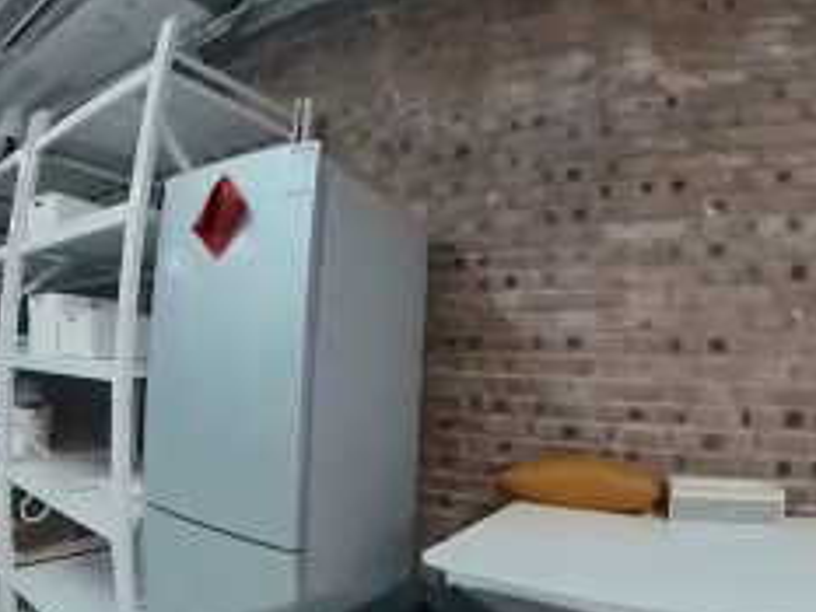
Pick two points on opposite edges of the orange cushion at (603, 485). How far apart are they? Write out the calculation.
True size ≈ 36.8 cm
Edges: (503, 473), (659, 492)
Size in the image = sqrt((659 - 503)^2 + (492 - 473)^2) = 157 px
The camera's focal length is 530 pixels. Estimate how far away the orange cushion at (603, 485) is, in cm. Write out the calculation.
Depth = focal length * true size / size in the image = 530 * 36.8 / 157 = 124.2 cm
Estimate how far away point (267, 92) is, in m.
2.033
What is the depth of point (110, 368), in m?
1.234
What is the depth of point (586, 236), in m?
1.398
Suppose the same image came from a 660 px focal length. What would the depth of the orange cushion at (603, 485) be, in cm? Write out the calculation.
Depth = focal length * true size / size in the image = 660 * 36.8 / 157 = 154.7 cm
